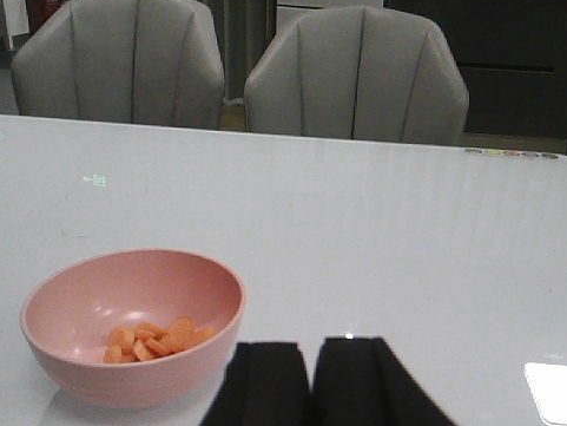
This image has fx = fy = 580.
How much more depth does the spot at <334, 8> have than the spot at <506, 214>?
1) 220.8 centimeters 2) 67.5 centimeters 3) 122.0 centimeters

2) 67.5 centimeters

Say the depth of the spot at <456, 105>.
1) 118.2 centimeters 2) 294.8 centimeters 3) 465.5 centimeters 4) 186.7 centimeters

1) 118.2 centimeters

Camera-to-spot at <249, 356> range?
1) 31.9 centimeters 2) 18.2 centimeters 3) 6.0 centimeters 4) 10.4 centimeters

4) 10.4 centimeters

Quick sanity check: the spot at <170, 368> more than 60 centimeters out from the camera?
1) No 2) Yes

1) No

